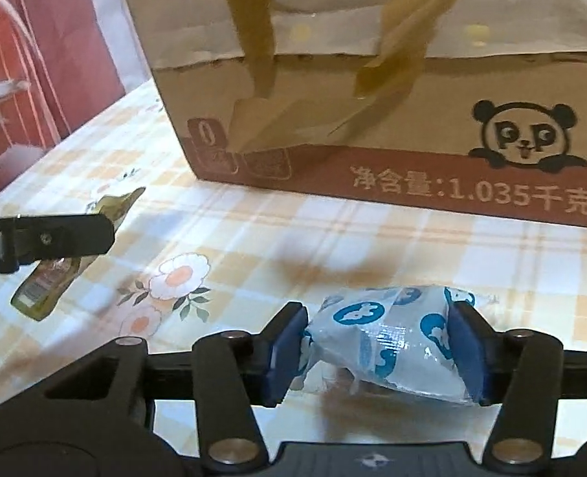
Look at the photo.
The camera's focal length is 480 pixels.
Which is closest to the camera between the spot at pixel (118, 63) and the spot at pixel (234, 42)?
spot at pixel (234, 42)
When you look at this picture and think about how far things are from the camera, which would you say is nearer, the spot at pixel (492, 333) or the spot at pixel (162, 285)?
spot at pixel (492, 333)
Tell me the distance from the viewpoint to the spot at pixel (255, 127). Measure in meters. Digits only.
0.240
please estimate depth for the spot at pixel (127, 217)
Measure in meters. Digits only.
0.344
Could you estimate how far the spot at pixel (30, 198) is from the camera in meters? Digits only.
0.443
